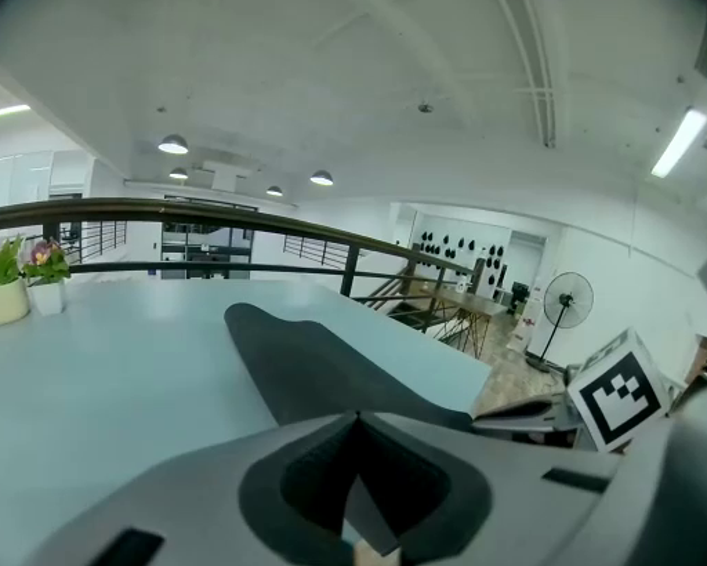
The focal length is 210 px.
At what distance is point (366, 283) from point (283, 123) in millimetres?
3875

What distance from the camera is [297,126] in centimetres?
394.0

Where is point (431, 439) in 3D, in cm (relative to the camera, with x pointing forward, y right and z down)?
(6.5, 3.1, 6.1)

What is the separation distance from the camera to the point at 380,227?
17.163 feet

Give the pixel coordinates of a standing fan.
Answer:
(565, 300)

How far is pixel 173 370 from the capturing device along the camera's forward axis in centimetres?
21.2

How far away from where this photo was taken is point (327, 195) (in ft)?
18.408

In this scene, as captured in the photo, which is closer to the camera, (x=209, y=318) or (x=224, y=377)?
(x=224, y=377)

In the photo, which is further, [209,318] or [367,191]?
[367,191]

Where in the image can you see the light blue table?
(91, 367)

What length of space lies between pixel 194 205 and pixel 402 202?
4284 mm

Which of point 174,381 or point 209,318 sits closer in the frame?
point 174,381

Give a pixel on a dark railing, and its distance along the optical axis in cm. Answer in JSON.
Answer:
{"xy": [185, 209], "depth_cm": 61.9}

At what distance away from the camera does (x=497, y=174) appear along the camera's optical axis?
9.492ft

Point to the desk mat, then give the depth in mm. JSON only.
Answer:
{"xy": [312, 362], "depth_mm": 307}

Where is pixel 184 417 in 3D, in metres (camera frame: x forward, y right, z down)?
(0.154, -0.180, 0.137)

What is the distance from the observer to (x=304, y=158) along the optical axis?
5317 millimetres

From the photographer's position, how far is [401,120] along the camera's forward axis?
11.117ft

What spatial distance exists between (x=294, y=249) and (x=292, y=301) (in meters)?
7.147

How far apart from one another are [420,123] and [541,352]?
4563 mm

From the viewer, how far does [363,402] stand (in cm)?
23.8
